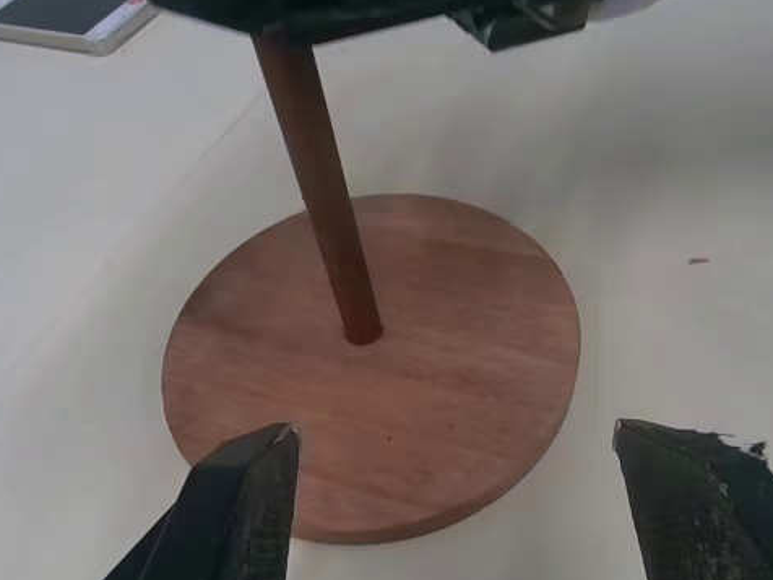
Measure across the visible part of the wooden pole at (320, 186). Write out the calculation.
True size: about 1.2 cm
Opposite edges: (301, 193), (344, 179)
Size in the image = sqrt((344 - 301)^2 + (193 - 179)^2) = 45 px
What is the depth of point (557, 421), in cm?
19.2
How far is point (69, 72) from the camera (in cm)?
39.0
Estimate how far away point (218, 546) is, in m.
0.067
